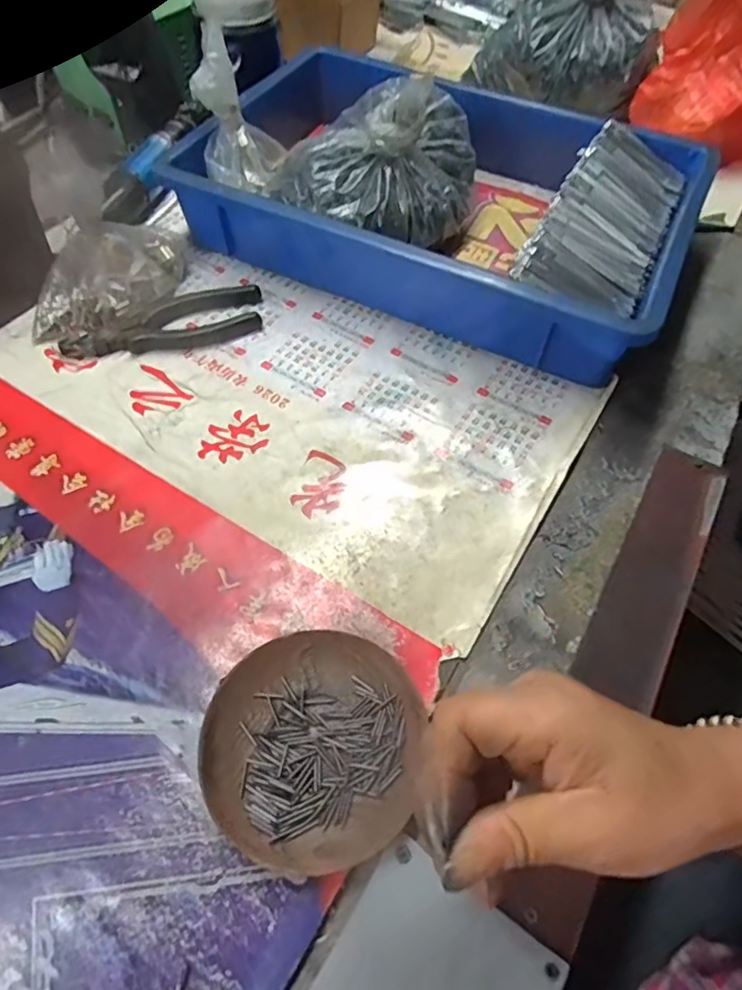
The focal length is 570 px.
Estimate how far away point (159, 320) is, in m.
0.475
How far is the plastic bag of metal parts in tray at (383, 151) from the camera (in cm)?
51.7
